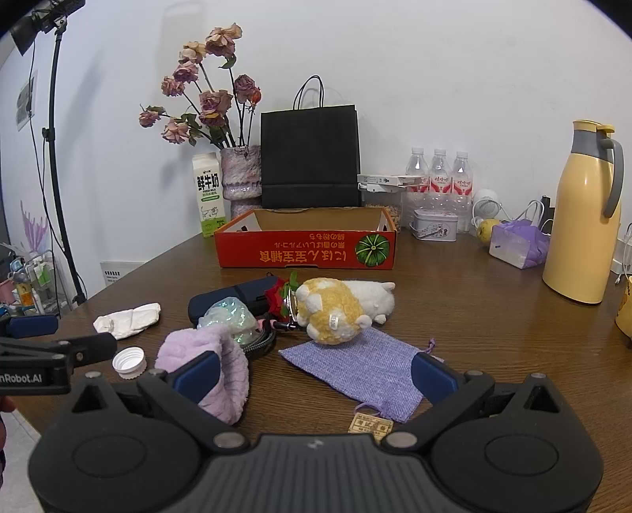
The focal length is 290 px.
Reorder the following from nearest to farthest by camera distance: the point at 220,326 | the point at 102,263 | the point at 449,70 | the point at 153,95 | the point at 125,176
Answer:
the point at 220,326 < the point at 449,70 < the point at 153,95 < the point at 125,176 < the point at 102,263

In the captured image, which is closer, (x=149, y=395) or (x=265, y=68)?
(x=149, y=395)

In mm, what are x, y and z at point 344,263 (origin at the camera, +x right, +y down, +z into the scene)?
(48, -37, 516)

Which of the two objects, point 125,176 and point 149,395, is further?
point 125,176

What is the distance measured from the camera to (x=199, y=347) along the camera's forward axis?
0.21 meters

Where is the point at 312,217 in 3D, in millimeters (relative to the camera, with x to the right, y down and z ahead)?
(-12, -166, 715)

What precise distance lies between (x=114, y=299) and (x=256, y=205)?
47.0 cm

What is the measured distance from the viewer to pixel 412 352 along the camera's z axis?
0.28m

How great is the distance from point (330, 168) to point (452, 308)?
0.47m

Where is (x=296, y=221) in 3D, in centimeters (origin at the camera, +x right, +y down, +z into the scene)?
(-5.3, -15.7, 72.6)

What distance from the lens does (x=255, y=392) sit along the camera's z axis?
0.845 ft

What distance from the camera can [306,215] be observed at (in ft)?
2.34

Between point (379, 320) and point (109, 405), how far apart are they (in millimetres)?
312

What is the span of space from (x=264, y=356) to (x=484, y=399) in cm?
26.0

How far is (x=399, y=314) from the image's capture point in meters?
0.38

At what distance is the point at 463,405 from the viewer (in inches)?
2.63

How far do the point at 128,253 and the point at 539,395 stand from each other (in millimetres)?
1392

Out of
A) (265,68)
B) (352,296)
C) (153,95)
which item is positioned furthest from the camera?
(153,95)

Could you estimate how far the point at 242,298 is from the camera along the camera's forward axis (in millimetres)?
367

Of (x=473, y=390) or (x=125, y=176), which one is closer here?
(x=473, y=390)

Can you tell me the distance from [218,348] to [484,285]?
429mm

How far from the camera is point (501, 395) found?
0.07 m

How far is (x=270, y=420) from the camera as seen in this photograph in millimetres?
228
